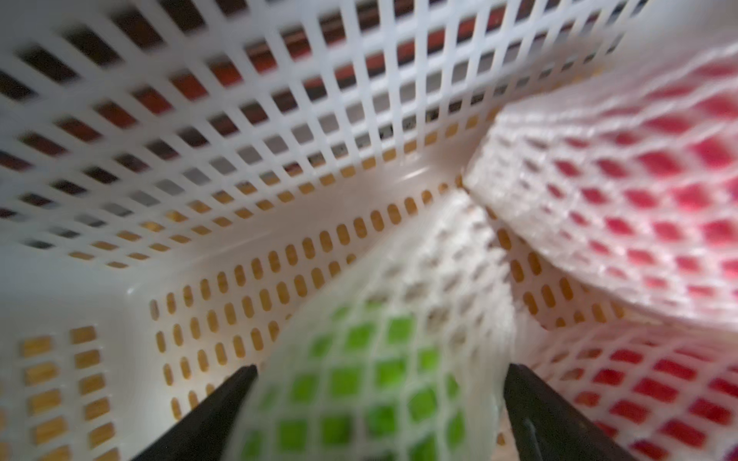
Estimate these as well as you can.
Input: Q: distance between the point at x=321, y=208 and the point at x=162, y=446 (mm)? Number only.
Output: 95
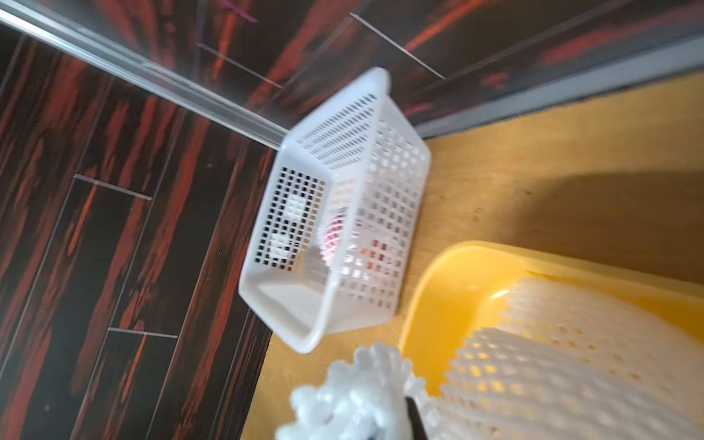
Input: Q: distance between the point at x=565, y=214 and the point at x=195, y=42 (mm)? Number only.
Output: 474
